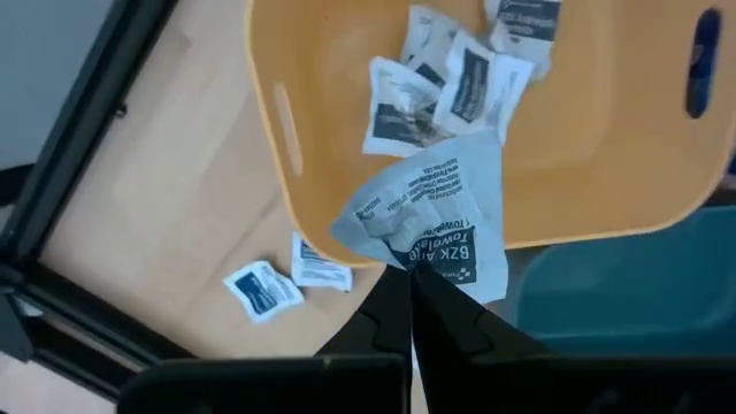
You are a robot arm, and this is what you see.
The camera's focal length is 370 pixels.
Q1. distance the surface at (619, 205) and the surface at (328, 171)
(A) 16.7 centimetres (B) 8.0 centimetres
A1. (A) 16.7 centimetres

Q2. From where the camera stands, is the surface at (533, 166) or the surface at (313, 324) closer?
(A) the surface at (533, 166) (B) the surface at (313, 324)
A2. (A) the surface at (533, 166)

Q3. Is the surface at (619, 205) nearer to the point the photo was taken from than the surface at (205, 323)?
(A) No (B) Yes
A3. (B) Yes

